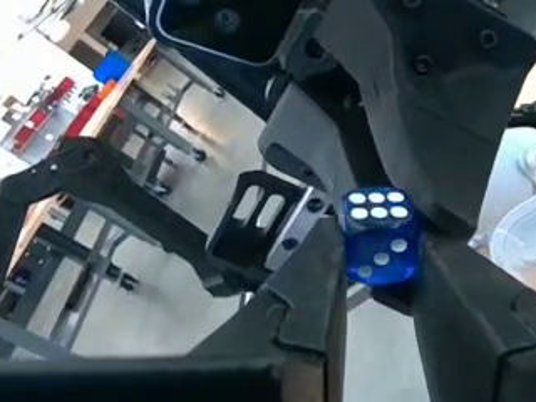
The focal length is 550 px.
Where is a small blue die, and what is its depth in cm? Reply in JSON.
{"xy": [382, 242], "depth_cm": 10.4}
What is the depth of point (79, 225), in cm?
385.8
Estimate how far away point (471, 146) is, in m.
0.129
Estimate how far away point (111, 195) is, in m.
0.683
